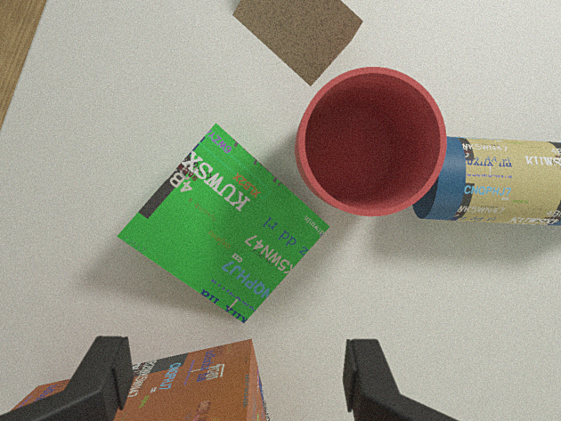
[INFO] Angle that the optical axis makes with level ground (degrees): 86
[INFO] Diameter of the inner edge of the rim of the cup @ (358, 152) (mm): 65
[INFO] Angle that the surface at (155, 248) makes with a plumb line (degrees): 66
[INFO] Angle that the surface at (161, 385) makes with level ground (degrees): 90
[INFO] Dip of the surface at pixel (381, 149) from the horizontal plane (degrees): 0
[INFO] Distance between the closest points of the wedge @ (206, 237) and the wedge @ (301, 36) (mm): 58
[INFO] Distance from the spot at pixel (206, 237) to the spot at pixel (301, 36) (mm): 133
